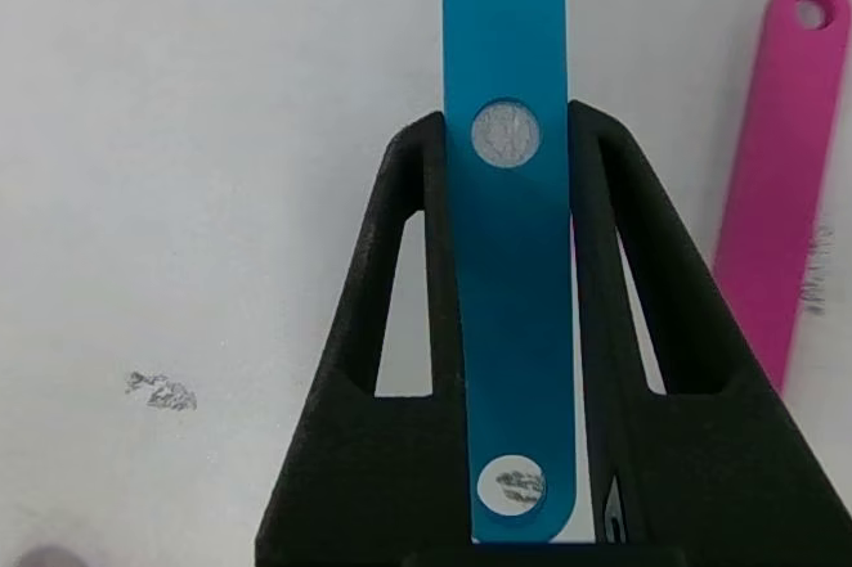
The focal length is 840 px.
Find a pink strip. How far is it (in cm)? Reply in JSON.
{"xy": [768, 224], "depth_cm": 17.8}
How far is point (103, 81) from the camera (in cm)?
19.2
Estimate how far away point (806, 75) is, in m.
0.183
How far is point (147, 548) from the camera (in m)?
0.178
